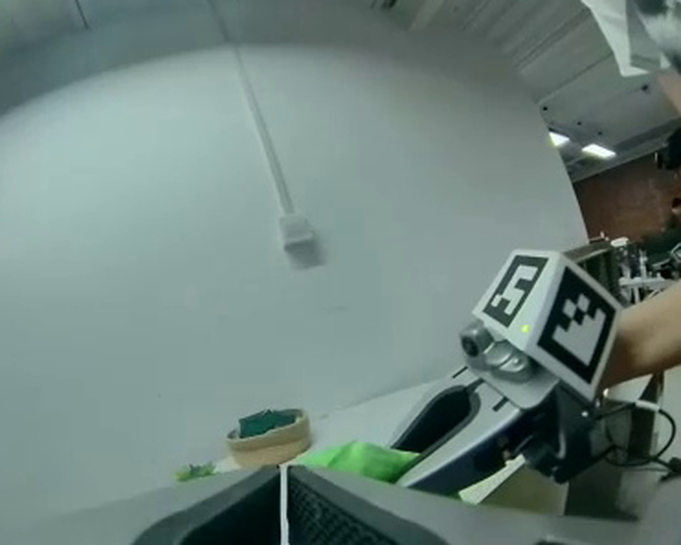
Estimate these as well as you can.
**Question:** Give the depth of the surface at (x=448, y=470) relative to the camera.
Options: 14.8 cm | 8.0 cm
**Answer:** 14.8 cm

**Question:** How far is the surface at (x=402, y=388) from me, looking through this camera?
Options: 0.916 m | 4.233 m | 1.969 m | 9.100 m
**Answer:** 0.916 m

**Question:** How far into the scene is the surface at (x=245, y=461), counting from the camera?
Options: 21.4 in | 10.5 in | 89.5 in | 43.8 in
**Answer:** 21.4 in

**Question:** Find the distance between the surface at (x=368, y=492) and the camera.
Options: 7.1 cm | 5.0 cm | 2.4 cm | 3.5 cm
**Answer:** 7.1 cm

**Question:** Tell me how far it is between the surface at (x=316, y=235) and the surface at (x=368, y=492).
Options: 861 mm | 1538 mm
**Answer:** 861 mm

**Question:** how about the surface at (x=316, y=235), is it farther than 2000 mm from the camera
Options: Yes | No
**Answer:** No

